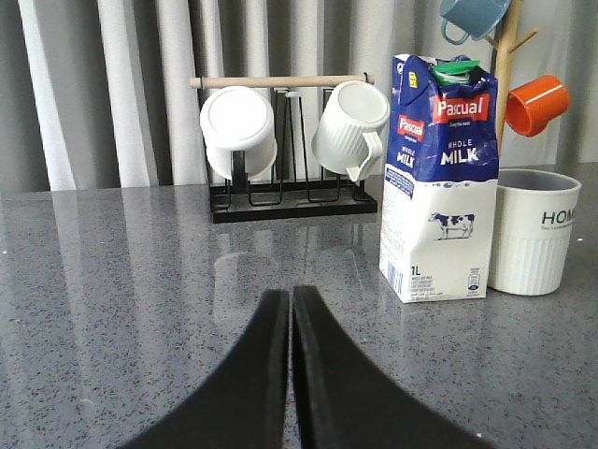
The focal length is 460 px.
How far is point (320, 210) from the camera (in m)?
0.60
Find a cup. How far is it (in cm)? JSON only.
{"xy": [536, 200], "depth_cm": 37.2}
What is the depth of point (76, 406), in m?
0.28
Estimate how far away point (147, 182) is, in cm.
74.6
